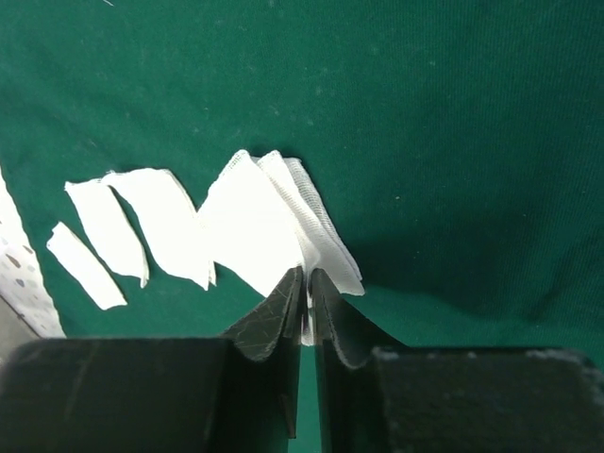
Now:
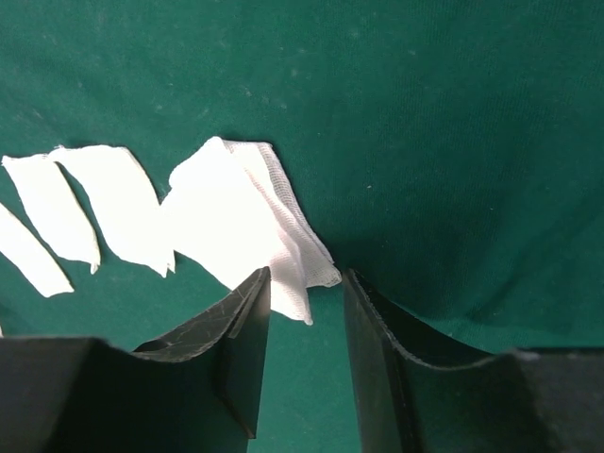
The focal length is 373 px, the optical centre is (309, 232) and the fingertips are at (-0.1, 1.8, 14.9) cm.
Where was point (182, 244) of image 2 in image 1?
[220, 255]
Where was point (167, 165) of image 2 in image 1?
[205, 184]
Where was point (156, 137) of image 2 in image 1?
[194, 158]
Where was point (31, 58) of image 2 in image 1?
[87, 94]
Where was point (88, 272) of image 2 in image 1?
[138, 286]
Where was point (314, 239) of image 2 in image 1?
[343, 250]
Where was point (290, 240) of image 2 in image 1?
[321, 252]
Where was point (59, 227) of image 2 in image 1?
[114, 245]
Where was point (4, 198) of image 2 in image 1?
[67, 220]
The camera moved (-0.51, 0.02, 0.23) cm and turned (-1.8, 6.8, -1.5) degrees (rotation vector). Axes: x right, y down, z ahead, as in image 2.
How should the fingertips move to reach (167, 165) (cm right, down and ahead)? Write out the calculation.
Same point in image 1: (205, 184)
Lens distortion: small, but the point shifts too little to triangulate reliably
Depth by eye ≈ 15.5 cm
Right of the camera = (x − centre x) × depth / focal length = (167 − 309) × 15.5 / 373 = -5.9 cm
Down from the camera = (y − centre y) × depth / focal length = (165 − 232) × 15.5 / 373 = -2.8 cm
From the fingertips = (right, down, depth) − fingertips = (-5.9, -2.8, 15.5) − (-0.1, 1.8, 14.9) = (-5.8, -4.6, 0.6) cm
Between the fingers? no
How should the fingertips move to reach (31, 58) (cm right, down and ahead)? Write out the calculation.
Same point in image 1: (87, 94)
Lens distortion: small
Corrected for the turn = (87, 94) rotated by (1.8, -6.8, 1.5) degrees = (23, 61)
Shift in x = 23 − 31 = -8 px, too small to triangulate
Depth by eye ≈ 15.2 cm
Right of the camera ≈ -11.5 cm
Down from the camera ≈ -7.2 cm
From the fingertips = (right, down, depth) − fingertips = (-11.5, -7.2, 15.2) − (-0.1, 1.8, 14.9) = (-11.4, -9.0, 0.3) cm
Between the fingers? no
